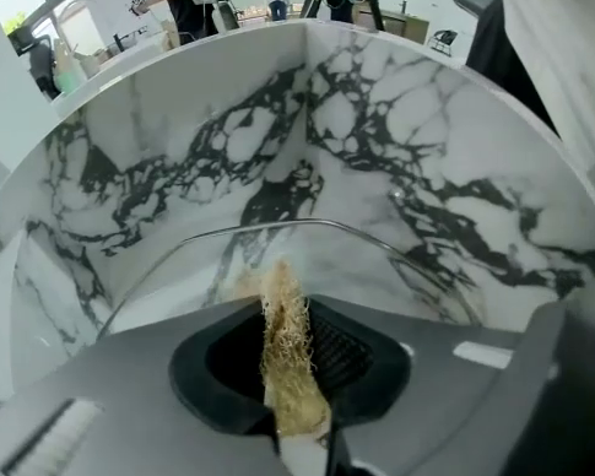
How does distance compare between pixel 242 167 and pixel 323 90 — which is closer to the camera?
pixel 323 90

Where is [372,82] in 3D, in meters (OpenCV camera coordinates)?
(0.049, -0.094, 0.087)

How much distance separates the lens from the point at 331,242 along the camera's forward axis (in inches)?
7.62

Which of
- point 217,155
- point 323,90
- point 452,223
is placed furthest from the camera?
point 217,155

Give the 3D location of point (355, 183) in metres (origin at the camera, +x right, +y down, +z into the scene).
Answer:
(0.056, -0.051, 0.168)

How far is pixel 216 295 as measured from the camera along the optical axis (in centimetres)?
17.9

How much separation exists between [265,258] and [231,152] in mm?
117

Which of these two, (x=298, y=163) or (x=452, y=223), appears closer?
(x=452, y=223)

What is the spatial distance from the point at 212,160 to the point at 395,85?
17.1 cm

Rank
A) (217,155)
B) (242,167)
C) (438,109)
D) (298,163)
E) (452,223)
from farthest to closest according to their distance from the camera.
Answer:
(298,163) → (242,167) → (217,155) → (452,223) → (438,109)

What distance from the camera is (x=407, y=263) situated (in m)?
0.15

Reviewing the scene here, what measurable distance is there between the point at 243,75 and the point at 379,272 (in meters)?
0.22

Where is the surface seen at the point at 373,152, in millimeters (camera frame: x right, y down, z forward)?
(58, -63, 125)

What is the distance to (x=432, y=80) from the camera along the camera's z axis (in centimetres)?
5.8

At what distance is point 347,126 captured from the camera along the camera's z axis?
132mm

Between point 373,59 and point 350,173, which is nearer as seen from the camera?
point 373,59

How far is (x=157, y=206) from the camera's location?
177 mm

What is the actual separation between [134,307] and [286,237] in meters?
0.20

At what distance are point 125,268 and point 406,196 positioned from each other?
31.9 cm

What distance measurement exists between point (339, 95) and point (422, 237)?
0.416ft

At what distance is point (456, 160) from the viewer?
7.3cm

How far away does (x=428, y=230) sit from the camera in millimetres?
115

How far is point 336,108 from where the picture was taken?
0.425 feet
